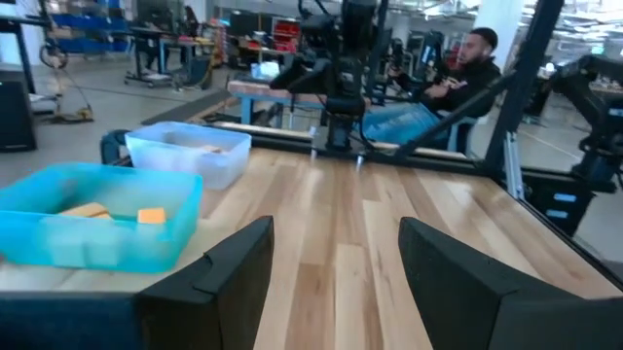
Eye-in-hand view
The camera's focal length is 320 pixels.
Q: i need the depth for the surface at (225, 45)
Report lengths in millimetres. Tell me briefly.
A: The distance from the camera to the surface at (225, 45) is 4313 mm.
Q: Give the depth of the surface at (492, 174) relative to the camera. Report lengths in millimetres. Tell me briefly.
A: From the viewpoint of this photo, the surface at (492, 174) is 727 mm away.
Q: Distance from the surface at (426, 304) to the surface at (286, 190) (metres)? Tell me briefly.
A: The straight-line distance between the surface at (286, 190) and the surface at (426, 304) is 0.469 m.
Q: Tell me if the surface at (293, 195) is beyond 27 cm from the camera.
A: yes
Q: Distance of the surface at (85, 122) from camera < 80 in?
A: no
